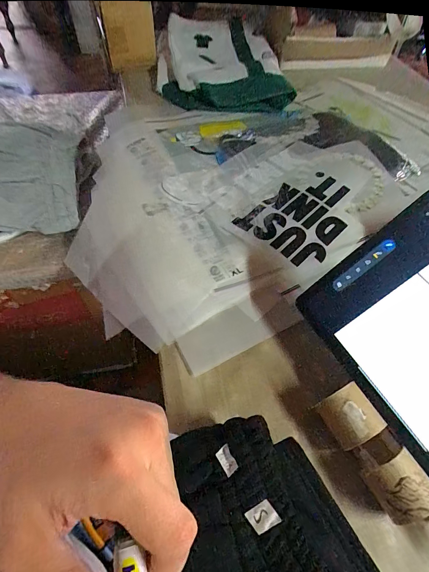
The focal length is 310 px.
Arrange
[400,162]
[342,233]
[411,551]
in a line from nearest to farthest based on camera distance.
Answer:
[411,551], [342,233], [400,162]

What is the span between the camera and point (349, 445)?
26.2 cm

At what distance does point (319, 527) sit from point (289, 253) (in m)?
0.274

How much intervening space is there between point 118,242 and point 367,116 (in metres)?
0.558

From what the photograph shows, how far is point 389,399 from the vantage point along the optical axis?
10.75 inches

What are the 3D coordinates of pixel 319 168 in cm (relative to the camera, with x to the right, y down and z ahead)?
(16.0, -17.8, 47.7)

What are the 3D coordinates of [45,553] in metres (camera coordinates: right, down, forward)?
(-0.070, 0.111, 0.131)

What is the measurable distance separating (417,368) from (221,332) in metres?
0.183

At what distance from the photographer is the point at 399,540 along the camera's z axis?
0.253 meters

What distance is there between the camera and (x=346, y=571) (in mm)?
214

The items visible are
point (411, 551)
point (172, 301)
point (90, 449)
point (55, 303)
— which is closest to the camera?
point (90, 449)

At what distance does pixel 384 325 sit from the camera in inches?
11.25

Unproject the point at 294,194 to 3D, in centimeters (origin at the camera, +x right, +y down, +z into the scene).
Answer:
(11.5, -13.1, 45.1)

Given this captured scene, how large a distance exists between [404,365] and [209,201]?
0.321 metres

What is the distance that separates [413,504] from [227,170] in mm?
455

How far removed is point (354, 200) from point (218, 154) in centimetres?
23.0

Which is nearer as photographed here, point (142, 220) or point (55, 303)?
point (142, 220)

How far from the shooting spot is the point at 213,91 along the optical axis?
671 mm

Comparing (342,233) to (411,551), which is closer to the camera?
(411,551)

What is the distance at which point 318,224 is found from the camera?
0.424 metres

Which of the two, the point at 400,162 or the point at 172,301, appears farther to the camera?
the point at 400,162

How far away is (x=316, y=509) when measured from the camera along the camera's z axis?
0.235m

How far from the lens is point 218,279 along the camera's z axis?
380 mm
